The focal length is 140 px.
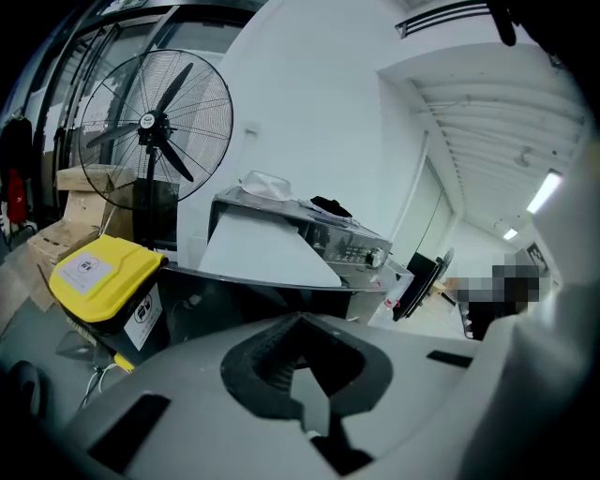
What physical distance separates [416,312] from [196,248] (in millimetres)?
3307

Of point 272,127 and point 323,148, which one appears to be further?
point 323,148

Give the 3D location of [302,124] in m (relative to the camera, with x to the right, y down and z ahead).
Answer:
(0.015, -0.848, 0.848)

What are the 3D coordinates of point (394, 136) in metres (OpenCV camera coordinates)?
(1.016, -1.139, 1.151)

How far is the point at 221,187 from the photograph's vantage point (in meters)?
0.84

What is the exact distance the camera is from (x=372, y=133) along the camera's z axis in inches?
41.59

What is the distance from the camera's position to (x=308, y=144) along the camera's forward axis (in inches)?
36.64

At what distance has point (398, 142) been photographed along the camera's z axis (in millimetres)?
1203

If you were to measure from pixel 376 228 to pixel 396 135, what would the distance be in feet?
3.60

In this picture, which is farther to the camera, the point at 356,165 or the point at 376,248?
the point at 356,165

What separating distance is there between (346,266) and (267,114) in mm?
1048

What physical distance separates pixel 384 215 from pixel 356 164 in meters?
0.75

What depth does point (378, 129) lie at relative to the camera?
1.06 meters

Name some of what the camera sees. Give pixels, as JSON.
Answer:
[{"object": "drawer", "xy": [266, 248]}]

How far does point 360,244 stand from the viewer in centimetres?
39.9

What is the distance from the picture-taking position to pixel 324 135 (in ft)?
3.07

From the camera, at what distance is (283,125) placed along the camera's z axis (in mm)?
811

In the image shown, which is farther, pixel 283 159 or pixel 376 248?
pixel 283 159
